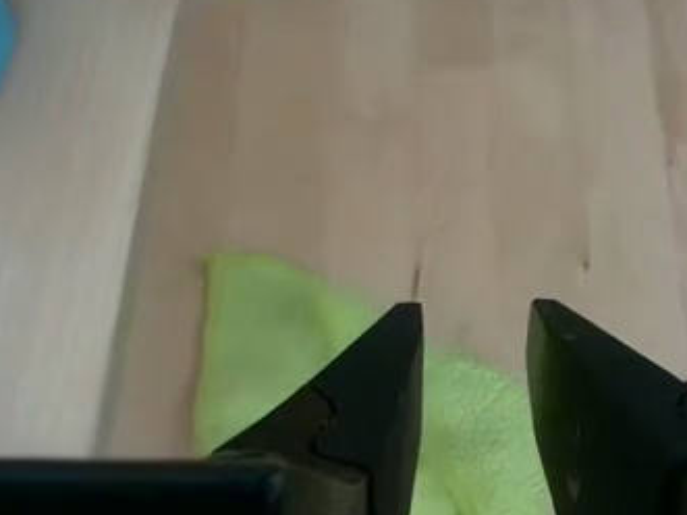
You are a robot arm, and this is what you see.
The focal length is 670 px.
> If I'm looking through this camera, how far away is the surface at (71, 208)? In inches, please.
8.1
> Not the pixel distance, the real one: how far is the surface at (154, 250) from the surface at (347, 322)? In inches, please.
4.2
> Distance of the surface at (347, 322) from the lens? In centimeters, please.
32.6
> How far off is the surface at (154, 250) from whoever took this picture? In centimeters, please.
35.4
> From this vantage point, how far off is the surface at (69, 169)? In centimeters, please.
21.0
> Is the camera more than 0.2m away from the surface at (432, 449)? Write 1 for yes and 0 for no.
1
